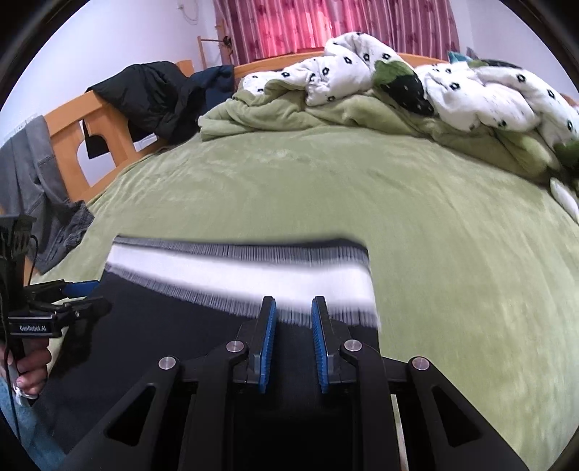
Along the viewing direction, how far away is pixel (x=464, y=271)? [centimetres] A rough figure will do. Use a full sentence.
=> In this image, the depth of pixel (x=464, y=271) is roughly 18 cm.
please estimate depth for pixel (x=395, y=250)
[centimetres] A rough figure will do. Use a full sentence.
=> The depth at pixel (x=395, y=250) is 22 cm.
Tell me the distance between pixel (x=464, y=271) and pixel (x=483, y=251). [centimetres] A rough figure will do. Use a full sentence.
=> Taking depth into account, pixel (x=464, y=271) and pixel (x=483, y=251) are 5 cm apart.
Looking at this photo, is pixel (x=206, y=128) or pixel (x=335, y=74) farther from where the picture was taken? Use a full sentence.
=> Between pixel (x=206, y=128) and pixel (x=335, y=74), the object deeper in the scene is pixel (x=206, y=128).
